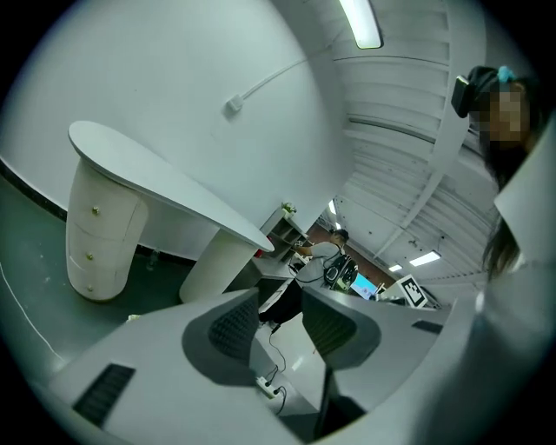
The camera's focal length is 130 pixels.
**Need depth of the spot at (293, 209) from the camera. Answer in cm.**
It's about 144.0 cm away.

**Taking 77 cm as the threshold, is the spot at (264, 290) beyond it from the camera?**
yes

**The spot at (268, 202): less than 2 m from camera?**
yes

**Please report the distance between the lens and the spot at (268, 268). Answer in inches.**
Around 55.3 in.

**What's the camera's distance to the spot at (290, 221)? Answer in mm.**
1504 mm from the camera.

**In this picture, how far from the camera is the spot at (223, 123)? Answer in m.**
Around 0.715 m.

